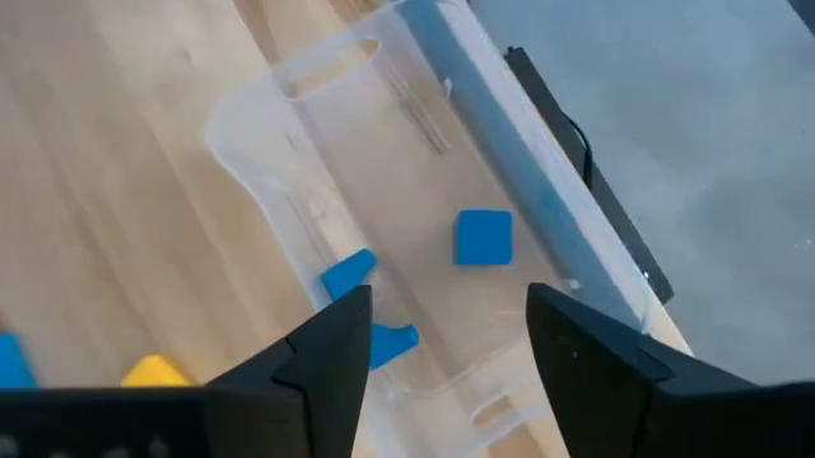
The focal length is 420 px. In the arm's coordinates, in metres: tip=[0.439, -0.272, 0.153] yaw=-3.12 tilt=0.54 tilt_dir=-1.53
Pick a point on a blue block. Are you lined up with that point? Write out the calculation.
Blue block: pixel (481, 224)
Going straight down, the gripper lands at: (436, 304)
Error right in the image ≈ 0.024 m
Error up in the image ≈ 0.043 m
Image right, in the arm's axes = (cos(yaw), sin(yaw)) = (cos(-3.12), sin(-3.12)) = (-1.000, -0.022)
Image up, in the arm's axes = (-sin(yaw), cos(yaw)) = (0.022, -1.000)
Move = error right * image right + error up * image up = 0.024 * (-1.000, -0.022) + 0.043 * (0.022, -1.000) = (-0.023, -0.044) m
Goal = tip + move = (0.439, -0.272) + (-0.023, -0.044) = (0.416, -0.316) m
Length of the move = sqrt((-0.023)^2 + (-0.044)^2) = 0.050 m
Lined up (within 0.02 m)? 0.050 >= 0.02, so no
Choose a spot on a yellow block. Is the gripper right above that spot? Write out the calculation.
Yellow block: pixel (154, 373)
Going straight down, the gripper lands at: (436, 304)
Error right in the image ≈ -0.165 m
Error up in the image ≈ -0.040 m
Image right, in the arm's axes = (cos(yaw), sin(yaw)) = (cos(-3.12), sin(-3.12)) = (-1.000, -0.022)
Image up, in the arm's axes = (-sin(yaw), cos(yaw)) = (0.022, -1.000)
Move = error right * image right + error up * image up = -0.165 * (-1.000, -0.022) + (-0.040) * (0.022, -1.000) = (0.164, 0.044) m
Goal = tip + move = (0.439, -0.272) + (0.164, 0.044) = (0.603, -0.228) m
Length of the move = sqrt(0.164^2 + 0.044^2) = 0.170 m
Lined up (within 0.02 m)? 0.170 >= 0.02, so no
